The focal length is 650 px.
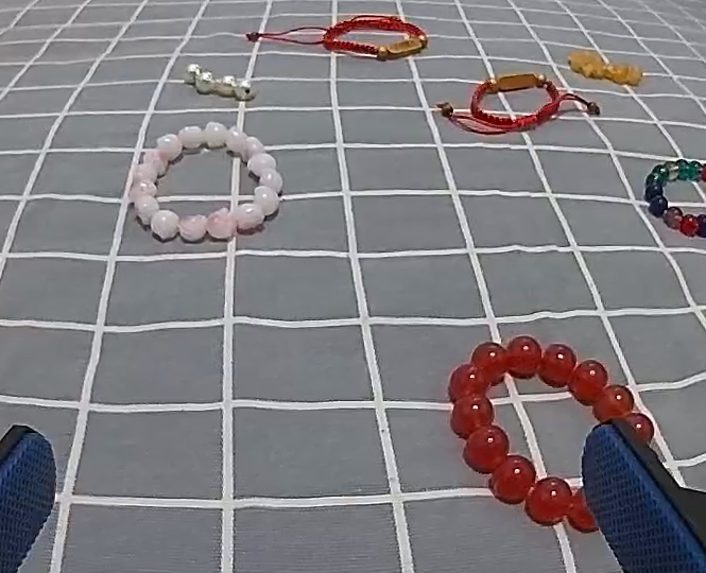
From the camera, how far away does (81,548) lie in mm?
167

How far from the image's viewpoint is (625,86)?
0.406 metres

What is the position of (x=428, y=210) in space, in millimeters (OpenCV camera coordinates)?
(34, -34, 290)

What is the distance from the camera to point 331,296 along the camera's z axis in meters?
0.250

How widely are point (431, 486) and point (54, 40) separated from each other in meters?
0.394

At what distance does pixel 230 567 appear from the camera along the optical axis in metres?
0.169

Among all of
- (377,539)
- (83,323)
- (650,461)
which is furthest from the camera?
(83,323)

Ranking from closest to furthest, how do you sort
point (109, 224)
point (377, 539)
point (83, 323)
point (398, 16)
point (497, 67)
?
1. point (377, 539)
2. point (83, 323)
3. point (109, 224)
4. point (497, 67)
5. point (398, 16)

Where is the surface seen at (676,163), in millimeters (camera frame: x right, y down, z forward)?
(182, -66, 330)

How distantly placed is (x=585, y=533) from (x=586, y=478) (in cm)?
8.3

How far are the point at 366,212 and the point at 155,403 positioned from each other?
5.01 inches

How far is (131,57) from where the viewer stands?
0.384 metres

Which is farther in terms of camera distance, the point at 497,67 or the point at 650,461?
the point at 497,67

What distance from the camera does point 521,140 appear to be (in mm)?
335

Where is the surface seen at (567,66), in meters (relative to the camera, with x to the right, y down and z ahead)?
(0.150, -0.151, 0.418)

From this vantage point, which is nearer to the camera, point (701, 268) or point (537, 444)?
point (537, 444)

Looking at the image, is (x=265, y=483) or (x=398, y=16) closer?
(x=265, y=483)

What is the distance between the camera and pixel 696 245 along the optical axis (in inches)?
11.46

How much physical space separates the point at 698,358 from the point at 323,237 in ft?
0.543

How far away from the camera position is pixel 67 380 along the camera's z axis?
8.35 inches

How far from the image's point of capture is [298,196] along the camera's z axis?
0.291 meters

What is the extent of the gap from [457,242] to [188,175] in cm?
12.8

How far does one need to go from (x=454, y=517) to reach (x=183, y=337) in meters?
0.114
